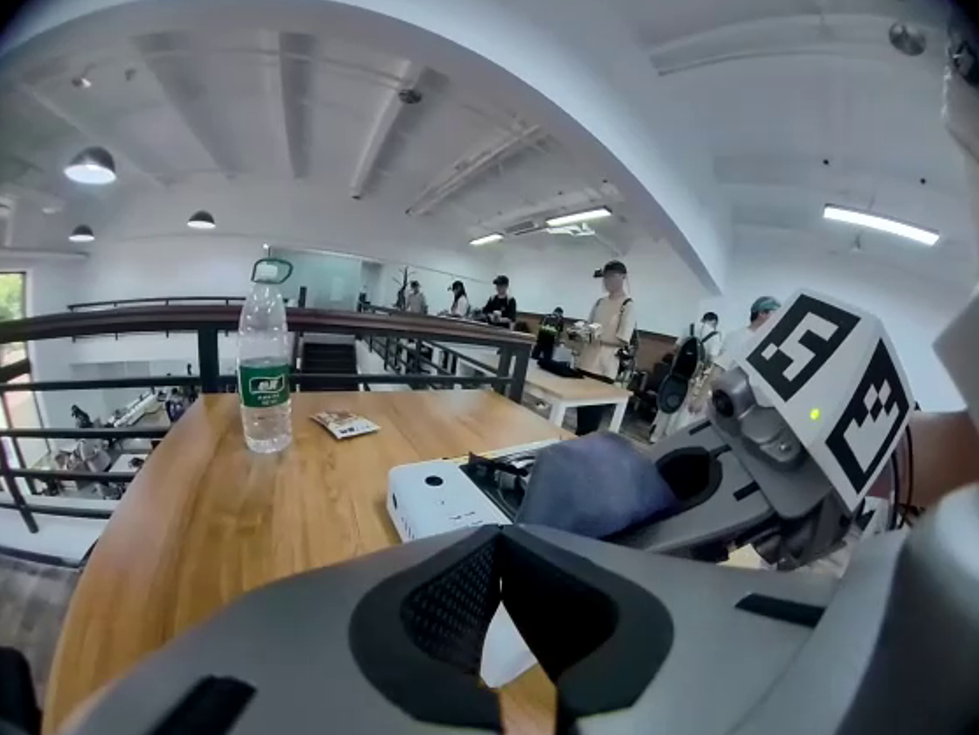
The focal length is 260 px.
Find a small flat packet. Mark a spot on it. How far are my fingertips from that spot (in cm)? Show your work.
Where the fingertips would meet: pixel (509, 518), depth: about 11.0 cm
Small flat packet: pixel (344, 423), depth: about 52.4 cm
Ahead = object depth - fingertip depth = 52.4 - 11.0 = 41.4 cm
Right of the fingertips: about -32.0 cm
Down from the fingertips: about 0.6 cm
Distance = sqrt(ahead^2 + right^2 + down^2) = sqrt(41.4^2 + (-32.0)^2 + 0.6^2) = 52.3 cm
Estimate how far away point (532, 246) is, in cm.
530.7
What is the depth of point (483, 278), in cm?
576.4
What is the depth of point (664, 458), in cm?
15.8
